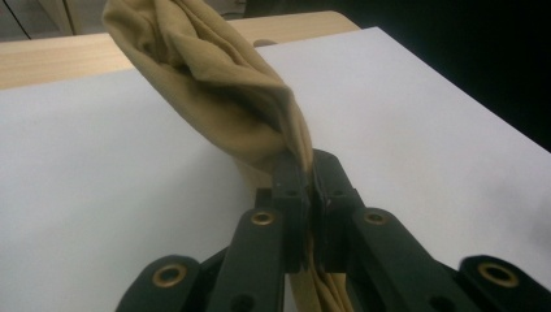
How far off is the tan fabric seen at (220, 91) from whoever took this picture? 110 millimetres.
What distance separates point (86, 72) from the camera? 298 millimetres.
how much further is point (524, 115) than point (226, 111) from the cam 642 millimetres.
